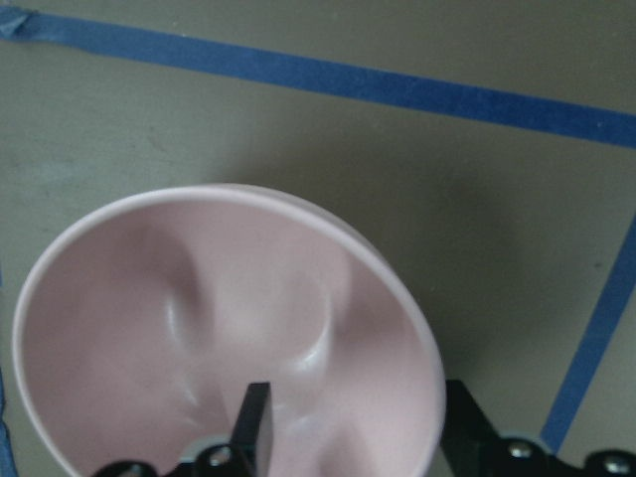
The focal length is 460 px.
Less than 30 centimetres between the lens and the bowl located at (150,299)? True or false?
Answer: true
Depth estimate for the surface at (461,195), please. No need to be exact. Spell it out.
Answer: sixteen centimetres
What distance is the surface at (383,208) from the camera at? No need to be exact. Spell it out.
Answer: sixteen centimetres
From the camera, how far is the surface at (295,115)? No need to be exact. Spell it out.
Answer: fifteen centimetres
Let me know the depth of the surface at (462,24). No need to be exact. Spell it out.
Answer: fourteen centimetres
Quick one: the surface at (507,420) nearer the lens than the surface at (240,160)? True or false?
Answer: false
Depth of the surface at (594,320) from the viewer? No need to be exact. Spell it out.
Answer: seventeen centimetres
